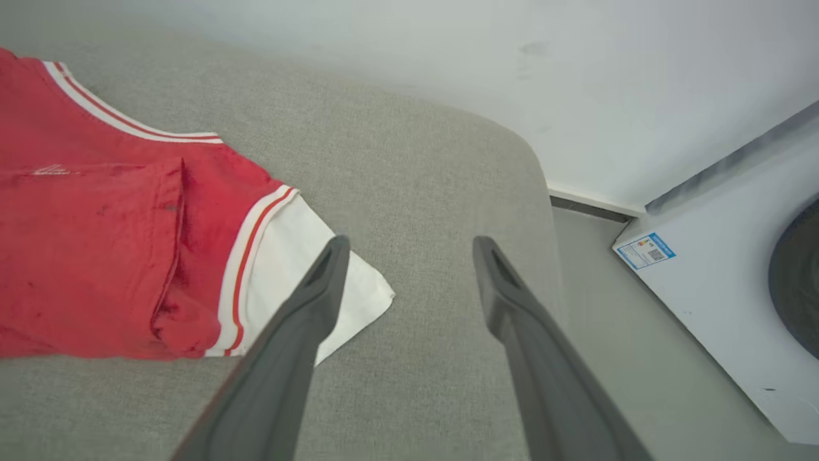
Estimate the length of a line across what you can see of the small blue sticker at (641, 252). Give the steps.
True span ≈ 9.9 cm
Edges: (624, 259), (665, 244)
Span in pixels = sqrt((665 - 624)^2 + (259 - 244)^2) = 44 px
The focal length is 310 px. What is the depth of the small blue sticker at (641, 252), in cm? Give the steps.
Depth = focal length * true span / span in pixels = 310 * 9.9 / 44 = 69.8 cm
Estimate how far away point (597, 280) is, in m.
0.778
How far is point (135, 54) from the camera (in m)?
0.314
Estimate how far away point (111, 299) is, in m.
0.184
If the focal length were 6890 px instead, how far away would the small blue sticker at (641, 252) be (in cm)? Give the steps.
Depth = focal length * true span / span in pixels = 6890 * 9.9 / 44 = 1550.2 cm
